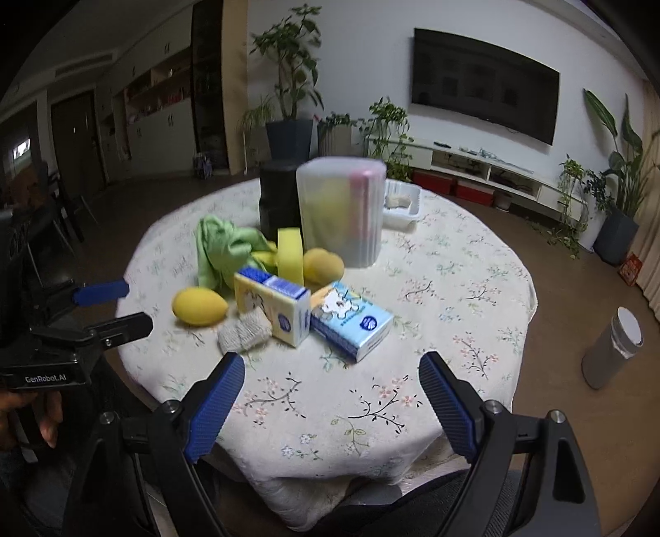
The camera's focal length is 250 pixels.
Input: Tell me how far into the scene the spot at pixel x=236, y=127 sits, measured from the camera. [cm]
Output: In this image, the depth of the spot at pixel x=236, y=127 is roughly 209.5 centimetres.
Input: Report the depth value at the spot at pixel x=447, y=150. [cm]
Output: Relative to the camera, the spot at pixel x=447, y=150 sits at a depth of 158.3 centimetres.
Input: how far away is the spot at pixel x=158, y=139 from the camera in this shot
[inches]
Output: Relative to the camera, the spot at pixel x=158, y=139 sits at a depth of 91.3 inches.
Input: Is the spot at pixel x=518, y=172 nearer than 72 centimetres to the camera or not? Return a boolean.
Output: False
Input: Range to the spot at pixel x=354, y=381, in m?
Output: The z-distance from the camera to the spot at pixel x=354, y=381 is 0.202 metres.
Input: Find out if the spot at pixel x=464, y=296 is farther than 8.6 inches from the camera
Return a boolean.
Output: True
